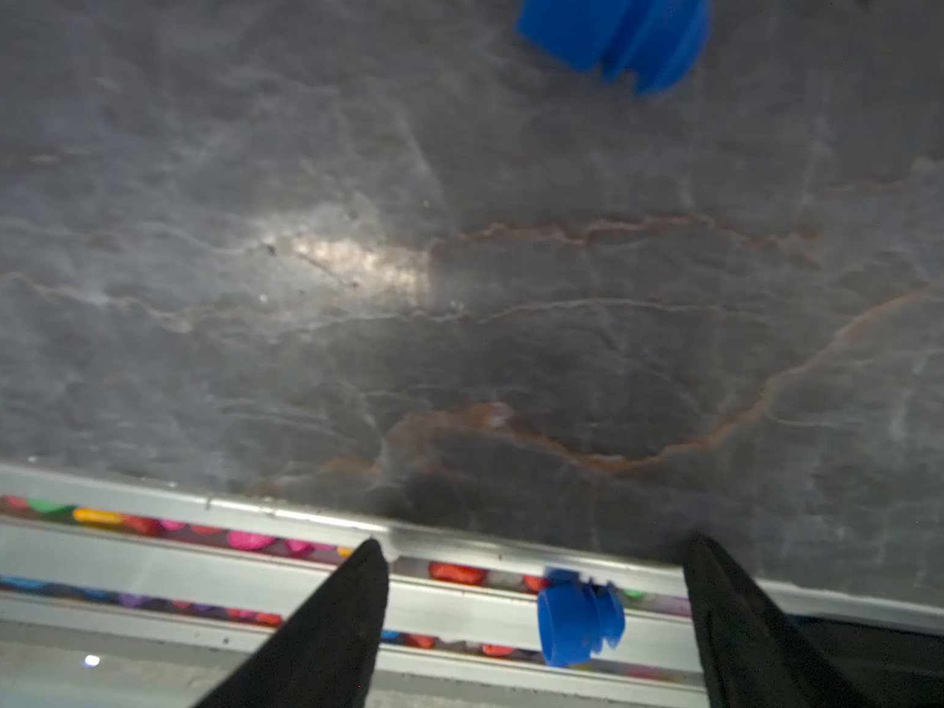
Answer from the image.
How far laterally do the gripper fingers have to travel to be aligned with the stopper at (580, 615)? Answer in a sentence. Compared with the fingertips, the stopper at (580, 615) sits off to the side by 0.4 inches to the right.
